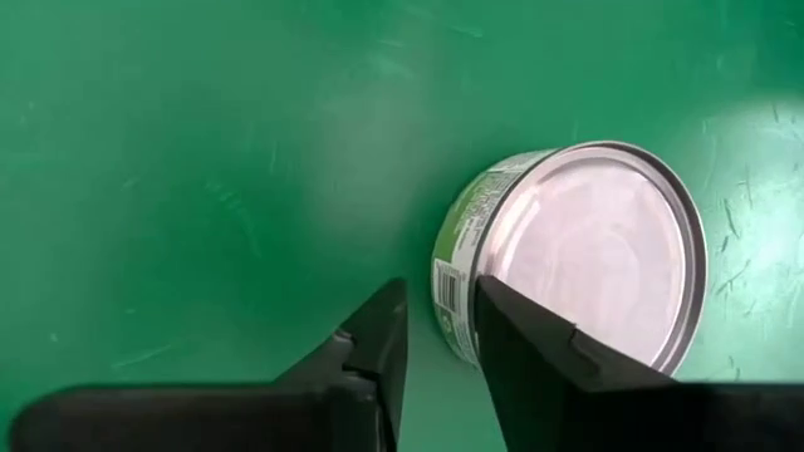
To center the silver lid on the tool axis, the gripper moves 0.047 meters right and 0.007 meters up.
The silver lid lies ahead of the gripper tips, along the gripper axis, by 0.016 meters.
